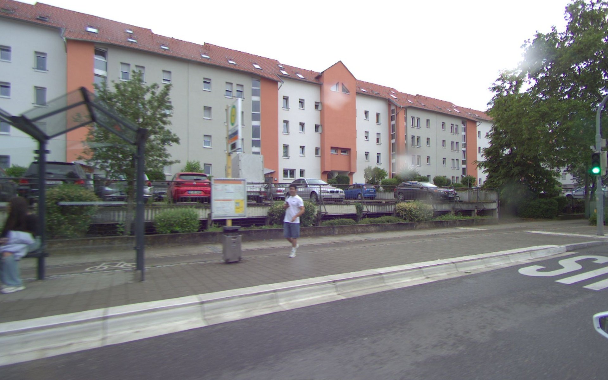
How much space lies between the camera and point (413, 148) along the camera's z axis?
4502 centimetres

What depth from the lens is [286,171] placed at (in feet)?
118

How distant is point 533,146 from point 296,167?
22.3m

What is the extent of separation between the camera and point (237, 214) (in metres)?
7.14

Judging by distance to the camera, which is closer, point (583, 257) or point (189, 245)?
point (583, 257)

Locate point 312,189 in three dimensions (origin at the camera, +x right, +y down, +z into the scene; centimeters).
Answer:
(31, -12, 1544)

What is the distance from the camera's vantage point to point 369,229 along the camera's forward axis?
47.1 ft

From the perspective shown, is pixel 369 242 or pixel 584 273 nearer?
pixel 584 273

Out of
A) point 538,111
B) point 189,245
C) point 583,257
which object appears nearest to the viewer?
point 583,257

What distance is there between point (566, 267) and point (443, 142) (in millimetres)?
46106

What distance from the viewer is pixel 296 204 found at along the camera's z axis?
765cm

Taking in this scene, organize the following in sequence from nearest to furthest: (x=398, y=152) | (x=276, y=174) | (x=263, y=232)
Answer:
(x=263, y=232), (x=276, y=174), (x=398, y=152)

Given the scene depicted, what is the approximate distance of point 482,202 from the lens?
21.6 meters

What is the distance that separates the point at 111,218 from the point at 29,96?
21901mm

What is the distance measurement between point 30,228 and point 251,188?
27.5 feet

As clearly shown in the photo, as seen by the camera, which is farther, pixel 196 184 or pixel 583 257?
pixel 196 184

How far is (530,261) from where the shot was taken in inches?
272

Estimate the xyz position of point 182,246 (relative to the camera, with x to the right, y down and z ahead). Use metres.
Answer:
(-3.82, 1.60, 9.60)

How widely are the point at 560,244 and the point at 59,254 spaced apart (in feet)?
44.8

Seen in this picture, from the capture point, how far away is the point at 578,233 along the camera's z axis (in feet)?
38.8

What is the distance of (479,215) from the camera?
18.9m

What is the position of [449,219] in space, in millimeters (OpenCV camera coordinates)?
(7906, 1461, 17259)

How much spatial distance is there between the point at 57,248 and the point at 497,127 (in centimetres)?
2723
